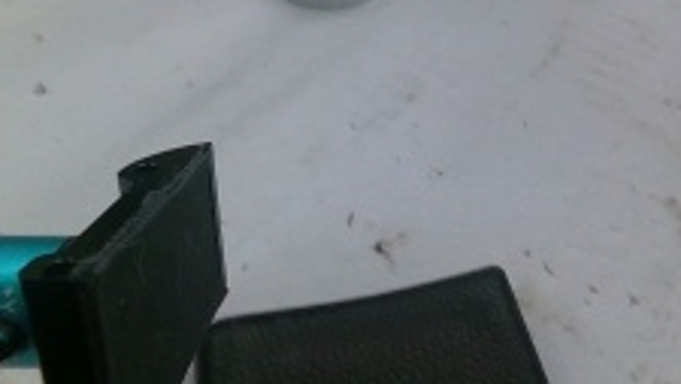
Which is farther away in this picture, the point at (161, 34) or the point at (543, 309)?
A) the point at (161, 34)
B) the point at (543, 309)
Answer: A
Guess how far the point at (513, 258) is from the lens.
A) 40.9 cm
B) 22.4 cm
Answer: B
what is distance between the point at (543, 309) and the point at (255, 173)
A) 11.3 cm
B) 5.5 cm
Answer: A
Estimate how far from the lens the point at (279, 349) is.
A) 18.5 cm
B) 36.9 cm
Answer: A
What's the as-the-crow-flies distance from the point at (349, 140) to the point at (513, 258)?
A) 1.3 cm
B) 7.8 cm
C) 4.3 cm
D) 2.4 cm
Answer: B
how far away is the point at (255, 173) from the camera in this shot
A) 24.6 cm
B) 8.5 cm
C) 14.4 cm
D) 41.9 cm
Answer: A
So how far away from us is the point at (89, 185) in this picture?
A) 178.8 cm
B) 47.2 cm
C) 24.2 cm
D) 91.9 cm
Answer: C
